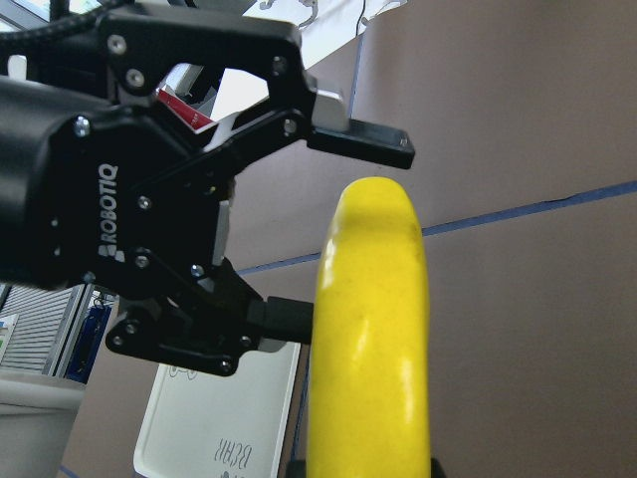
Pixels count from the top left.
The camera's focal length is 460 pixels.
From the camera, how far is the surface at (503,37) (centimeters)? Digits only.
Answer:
53.0
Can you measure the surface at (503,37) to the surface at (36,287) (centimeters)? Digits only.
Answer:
54.6
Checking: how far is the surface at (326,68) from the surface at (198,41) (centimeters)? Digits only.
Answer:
72.2
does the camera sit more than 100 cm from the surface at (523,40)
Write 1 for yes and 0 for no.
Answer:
0
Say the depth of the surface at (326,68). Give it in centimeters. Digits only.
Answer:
81.2
